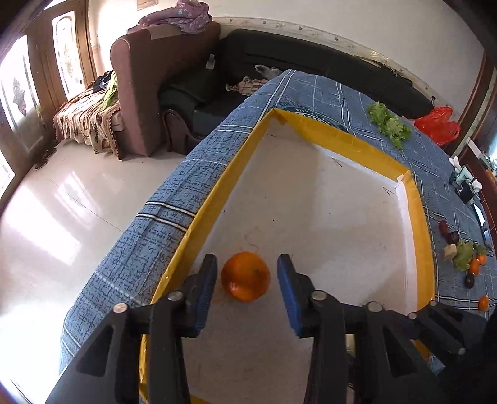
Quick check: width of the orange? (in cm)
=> 3.4 cm or so.
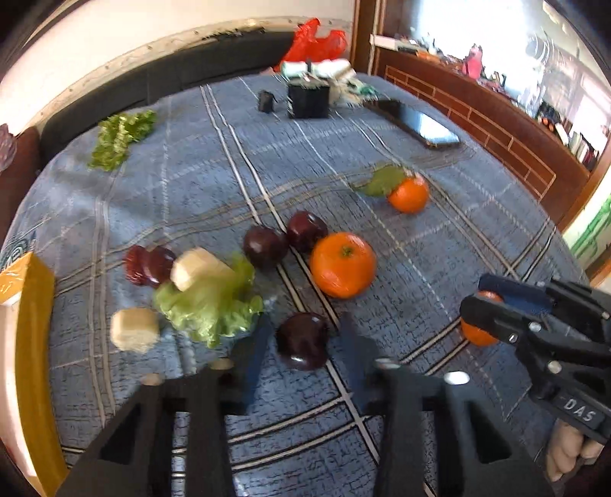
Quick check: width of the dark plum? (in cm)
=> 2.6 cm or so.
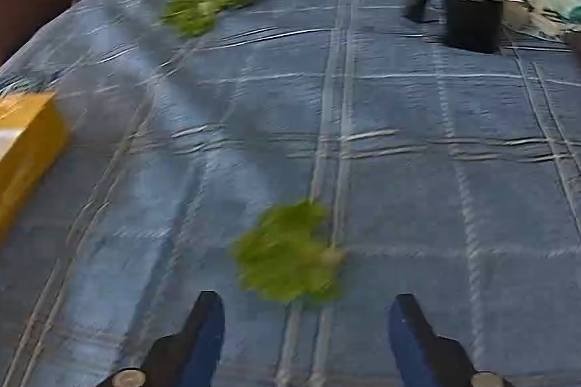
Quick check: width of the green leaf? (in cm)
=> 5.2 cm or so.
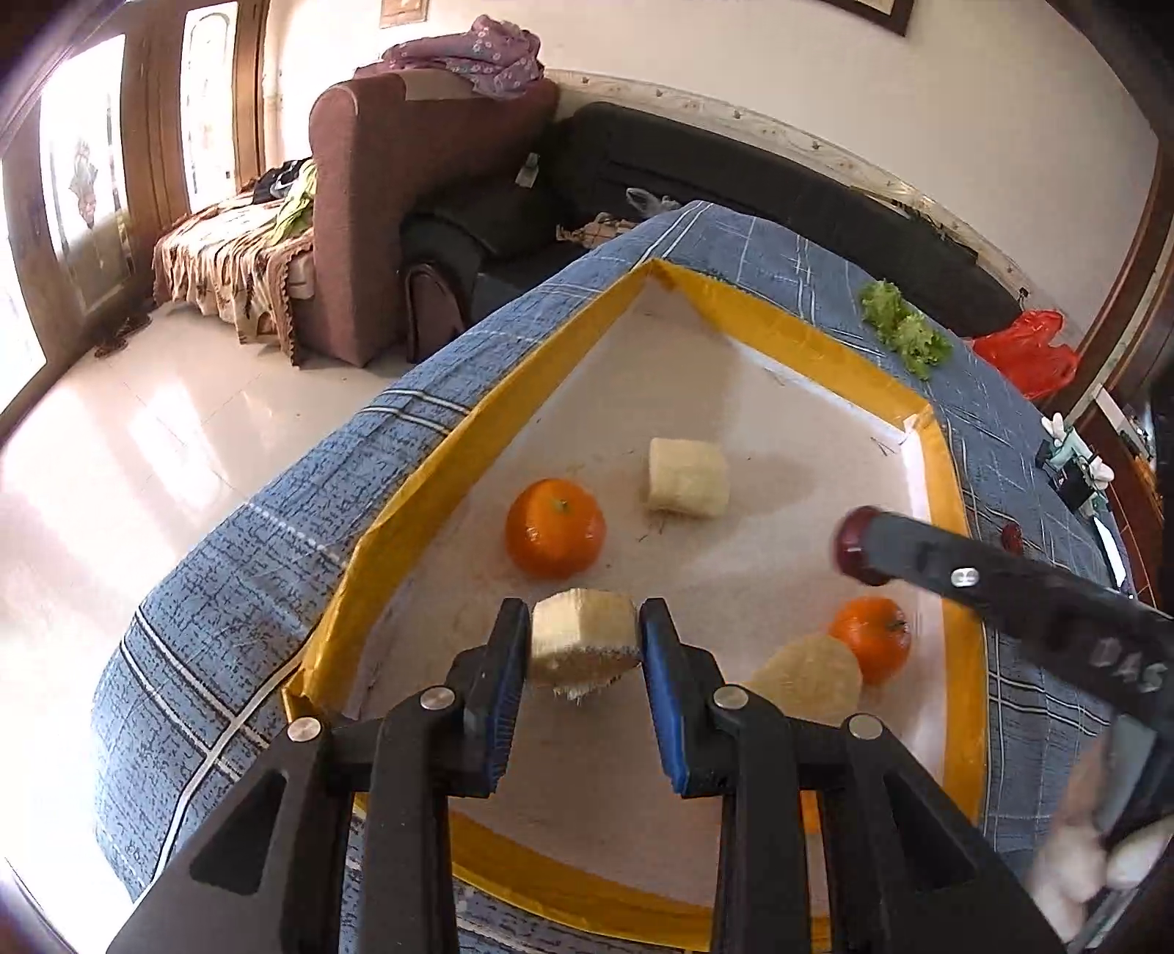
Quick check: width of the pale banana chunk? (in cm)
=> 2.6 cm or so.
